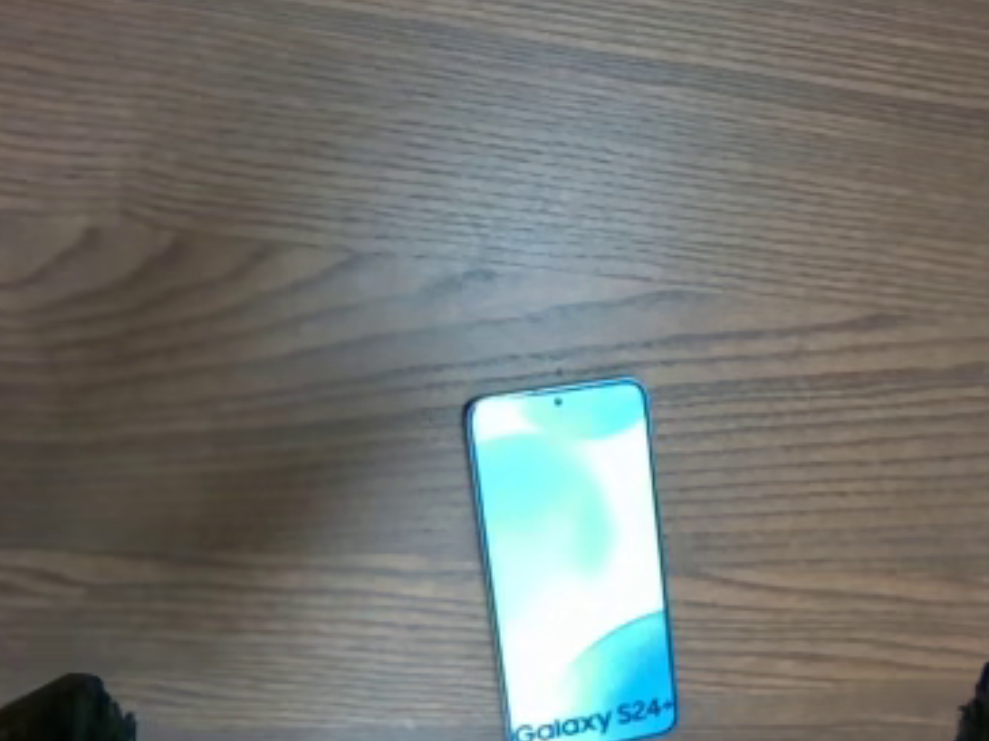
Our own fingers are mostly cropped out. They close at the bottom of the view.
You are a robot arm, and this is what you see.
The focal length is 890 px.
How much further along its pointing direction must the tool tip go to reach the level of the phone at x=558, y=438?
9.8in
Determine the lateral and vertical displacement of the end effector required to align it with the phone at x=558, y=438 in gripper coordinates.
right 0.2in, then down 3.7in
